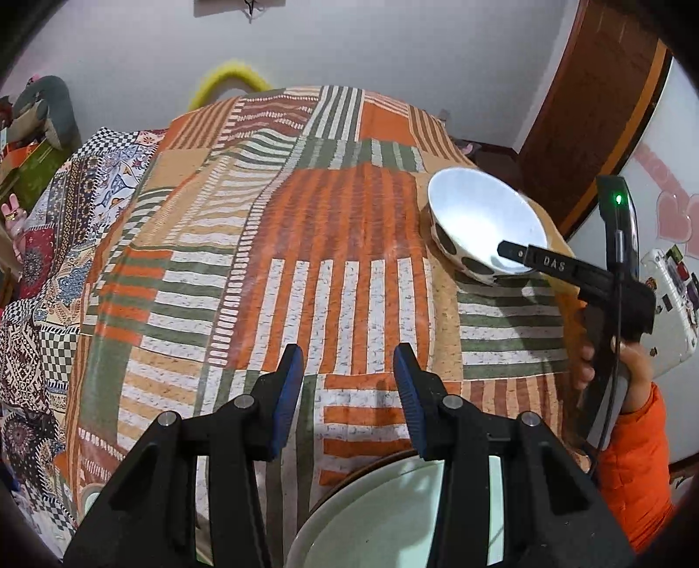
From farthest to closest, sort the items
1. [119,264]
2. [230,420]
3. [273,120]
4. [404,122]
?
[404,122] > [273,120] > [119,264] > [230,420]

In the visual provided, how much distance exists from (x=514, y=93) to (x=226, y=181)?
208.7 cm

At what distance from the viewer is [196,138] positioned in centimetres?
44.2

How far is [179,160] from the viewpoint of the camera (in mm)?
406

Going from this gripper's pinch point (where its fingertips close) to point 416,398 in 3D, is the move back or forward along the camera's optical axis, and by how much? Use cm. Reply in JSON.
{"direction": "back", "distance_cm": 4.6}

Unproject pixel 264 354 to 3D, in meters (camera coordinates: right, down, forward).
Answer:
(-0.069, 0.057, 0.202)

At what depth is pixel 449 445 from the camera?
0.207ft

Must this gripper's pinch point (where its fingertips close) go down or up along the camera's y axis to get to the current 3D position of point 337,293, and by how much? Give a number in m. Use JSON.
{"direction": "up", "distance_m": 0.025}

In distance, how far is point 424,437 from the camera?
6.8 centimetres

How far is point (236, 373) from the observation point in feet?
0.62

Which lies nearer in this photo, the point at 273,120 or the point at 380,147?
the point at 380,147

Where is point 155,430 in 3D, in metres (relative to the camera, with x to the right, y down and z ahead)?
(-0.059, 0.045, 0.056)

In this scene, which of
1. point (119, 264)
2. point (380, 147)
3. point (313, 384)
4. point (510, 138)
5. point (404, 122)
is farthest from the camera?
point (510, 138)

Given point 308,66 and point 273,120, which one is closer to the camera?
point 273,120

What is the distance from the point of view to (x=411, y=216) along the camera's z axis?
271 mm

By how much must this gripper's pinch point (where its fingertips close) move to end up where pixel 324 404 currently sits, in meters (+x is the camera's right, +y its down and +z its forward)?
(-0.017, 0.047, 0.037)

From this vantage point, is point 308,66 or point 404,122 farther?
point 308,66

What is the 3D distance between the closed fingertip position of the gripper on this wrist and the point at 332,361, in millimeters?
62

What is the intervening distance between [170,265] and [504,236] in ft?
1.22

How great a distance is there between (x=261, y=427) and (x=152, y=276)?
244mm

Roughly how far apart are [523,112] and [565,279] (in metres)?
2.21

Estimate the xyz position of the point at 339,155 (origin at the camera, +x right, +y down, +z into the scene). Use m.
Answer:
(-0.017, -0.203, 0.396)

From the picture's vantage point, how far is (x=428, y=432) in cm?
6.8

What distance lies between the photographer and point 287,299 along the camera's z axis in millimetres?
229

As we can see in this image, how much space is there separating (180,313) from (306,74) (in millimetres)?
1328

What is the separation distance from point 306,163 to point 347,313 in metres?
0.27

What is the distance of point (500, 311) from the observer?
0.23 m
